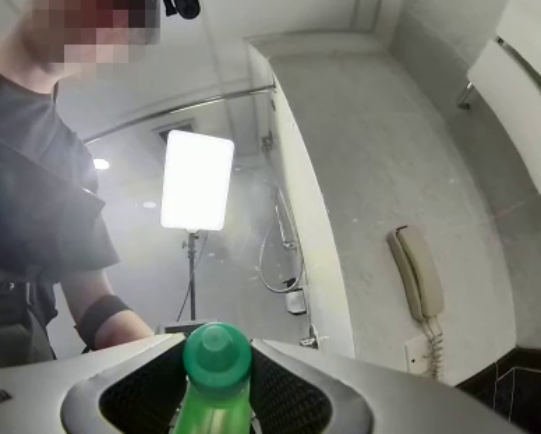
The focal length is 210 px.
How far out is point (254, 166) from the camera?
1.268 metres

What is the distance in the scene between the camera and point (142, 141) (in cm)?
107.1

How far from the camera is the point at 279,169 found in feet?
3.602

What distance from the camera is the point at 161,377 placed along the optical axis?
0.065m

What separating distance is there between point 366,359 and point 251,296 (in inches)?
26.68

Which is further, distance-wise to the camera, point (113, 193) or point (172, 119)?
point (113, 193)

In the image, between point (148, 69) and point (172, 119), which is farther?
point (172, 119)

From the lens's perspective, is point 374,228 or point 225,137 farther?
point 225,137

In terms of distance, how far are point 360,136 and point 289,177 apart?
35.9 centimetres

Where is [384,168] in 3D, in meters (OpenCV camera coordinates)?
(0.331, -0.140, 0.594)

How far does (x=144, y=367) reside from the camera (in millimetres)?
57

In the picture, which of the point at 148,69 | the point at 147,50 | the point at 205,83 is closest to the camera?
the point at 147,50

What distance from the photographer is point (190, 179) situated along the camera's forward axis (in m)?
0.819

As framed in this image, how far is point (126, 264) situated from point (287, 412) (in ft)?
4.888

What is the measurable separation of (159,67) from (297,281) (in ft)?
3.694

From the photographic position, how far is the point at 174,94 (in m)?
0.881

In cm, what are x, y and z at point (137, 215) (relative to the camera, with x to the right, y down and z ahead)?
(-94.1, -1.8, 130.2)

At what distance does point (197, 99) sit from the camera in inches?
37.37

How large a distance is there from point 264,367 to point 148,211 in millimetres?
1499

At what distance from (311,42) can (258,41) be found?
0.747 feet

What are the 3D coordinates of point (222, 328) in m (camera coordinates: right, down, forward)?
(-0.021, 0.053, 0.090)

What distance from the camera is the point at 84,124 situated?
31.92 inches

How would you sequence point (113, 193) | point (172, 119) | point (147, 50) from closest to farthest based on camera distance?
point (147, 50) → point (172, 119) → point (113, 193)
